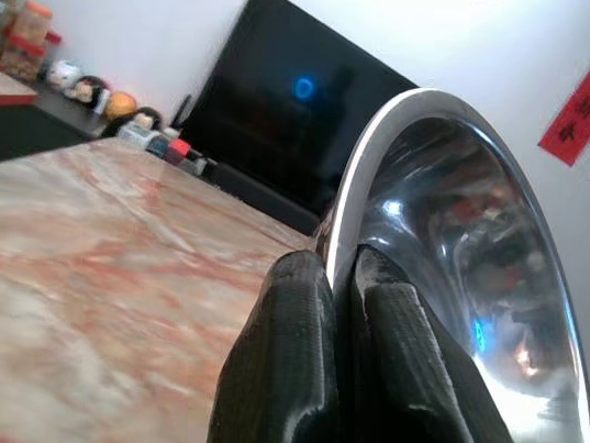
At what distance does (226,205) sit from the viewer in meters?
0.871

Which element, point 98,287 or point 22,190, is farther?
point 22,190

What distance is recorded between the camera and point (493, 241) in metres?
0.193

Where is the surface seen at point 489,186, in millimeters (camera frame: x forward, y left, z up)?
(182, -79, 14)

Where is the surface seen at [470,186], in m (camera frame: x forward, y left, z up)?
(0.180, -0.070, 0.014)

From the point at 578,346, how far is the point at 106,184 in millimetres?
599

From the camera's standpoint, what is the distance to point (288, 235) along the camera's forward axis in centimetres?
90.0

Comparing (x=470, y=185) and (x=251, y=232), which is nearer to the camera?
(x=470, y=185)

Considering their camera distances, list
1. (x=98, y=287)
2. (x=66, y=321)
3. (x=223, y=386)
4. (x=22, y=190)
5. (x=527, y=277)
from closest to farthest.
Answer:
(x=223, y=386)
(x=527, y=277)
(x=66, y=321)
(x=98, y=287)
(x=22, y=190)

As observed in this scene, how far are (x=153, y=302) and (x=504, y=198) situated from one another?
33.3 centimetres

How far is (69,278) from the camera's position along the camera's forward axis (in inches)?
15.26

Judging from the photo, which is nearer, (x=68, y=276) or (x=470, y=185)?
(x=470, y=185)

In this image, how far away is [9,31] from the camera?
143.9cm

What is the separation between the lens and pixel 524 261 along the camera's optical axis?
7.67 inches

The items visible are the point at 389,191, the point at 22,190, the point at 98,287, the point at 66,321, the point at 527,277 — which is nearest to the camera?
the point at 389,191

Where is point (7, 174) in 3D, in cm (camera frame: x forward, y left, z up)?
(50.5, 32.3, 5.3)

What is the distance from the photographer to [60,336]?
0.321 metres

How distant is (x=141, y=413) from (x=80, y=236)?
0.234 meters

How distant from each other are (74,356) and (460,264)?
0.265 meters

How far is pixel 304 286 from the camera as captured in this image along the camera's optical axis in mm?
72

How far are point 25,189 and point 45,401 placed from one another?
0.308 metres

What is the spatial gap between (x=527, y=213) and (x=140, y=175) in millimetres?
670

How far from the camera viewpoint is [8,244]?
386 mm
